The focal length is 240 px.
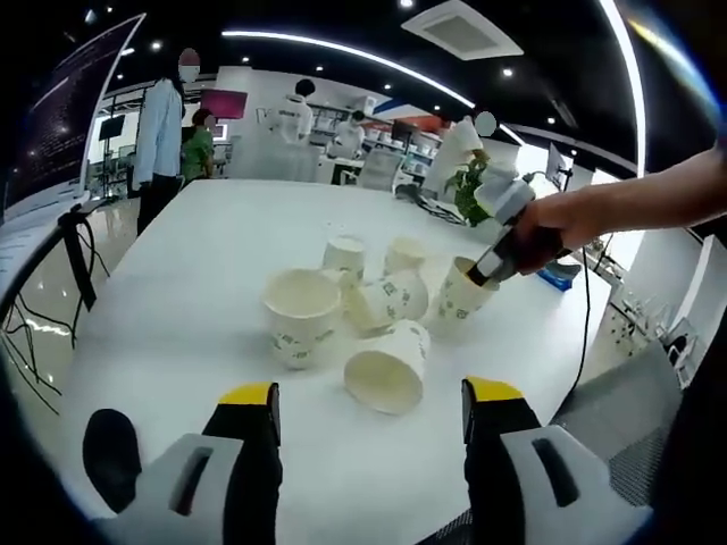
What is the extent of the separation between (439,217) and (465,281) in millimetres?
824

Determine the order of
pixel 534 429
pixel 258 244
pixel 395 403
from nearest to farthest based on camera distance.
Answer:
pixel 534 429, pixel 395 403, pixel 258 244

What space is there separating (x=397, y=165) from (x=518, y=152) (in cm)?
451.0

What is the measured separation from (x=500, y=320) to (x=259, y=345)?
39.9 cm

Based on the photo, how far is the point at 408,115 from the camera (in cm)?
500.8

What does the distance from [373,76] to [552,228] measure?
5.52 meters

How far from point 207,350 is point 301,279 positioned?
0.14 meters

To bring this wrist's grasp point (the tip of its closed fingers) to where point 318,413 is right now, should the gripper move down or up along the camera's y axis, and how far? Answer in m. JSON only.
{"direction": "down", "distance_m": 0.080}

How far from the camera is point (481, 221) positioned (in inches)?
32.48

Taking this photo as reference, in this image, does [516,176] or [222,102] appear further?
[222,102]

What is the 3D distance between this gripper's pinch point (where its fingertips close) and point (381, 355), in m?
0.07

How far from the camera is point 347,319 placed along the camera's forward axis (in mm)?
316

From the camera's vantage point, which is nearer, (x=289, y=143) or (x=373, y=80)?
(x=289, y=143)

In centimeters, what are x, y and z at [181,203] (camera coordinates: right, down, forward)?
(-58.5, -21.0, 55.2)

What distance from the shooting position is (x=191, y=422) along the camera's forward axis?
134 millimetres

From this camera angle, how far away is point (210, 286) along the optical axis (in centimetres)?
29.7

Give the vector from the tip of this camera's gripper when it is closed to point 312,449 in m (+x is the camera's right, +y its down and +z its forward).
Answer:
(-0.045, 0.098, 0.032)

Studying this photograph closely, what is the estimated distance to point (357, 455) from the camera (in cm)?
15.9

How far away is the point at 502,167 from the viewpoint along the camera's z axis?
248mm

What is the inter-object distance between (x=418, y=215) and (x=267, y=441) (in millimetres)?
969

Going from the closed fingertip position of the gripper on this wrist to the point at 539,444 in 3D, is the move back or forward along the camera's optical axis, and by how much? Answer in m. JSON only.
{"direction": "back", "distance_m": 0.081}

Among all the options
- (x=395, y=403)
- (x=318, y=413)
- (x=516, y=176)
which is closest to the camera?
(x=318, y=413)

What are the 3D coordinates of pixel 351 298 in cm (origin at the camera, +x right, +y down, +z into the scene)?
(-2.3, 3.3, 30.0)

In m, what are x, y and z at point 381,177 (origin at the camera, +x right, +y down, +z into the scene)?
(0.119, -1.012, 2.457)

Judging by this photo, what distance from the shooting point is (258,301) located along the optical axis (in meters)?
0.30

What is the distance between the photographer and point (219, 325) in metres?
0.24

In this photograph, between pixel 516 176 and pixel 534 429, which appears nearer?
pixel 534 429
